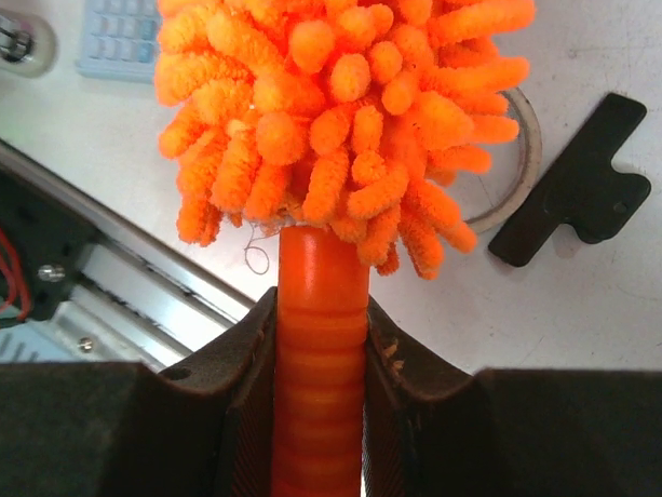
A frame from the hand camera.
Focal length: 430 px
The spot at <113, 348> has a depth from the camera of 26.6 cm.
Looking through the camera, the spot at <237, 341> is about 9.6 cm away.
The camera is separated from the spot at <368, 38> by 8.9 cm.
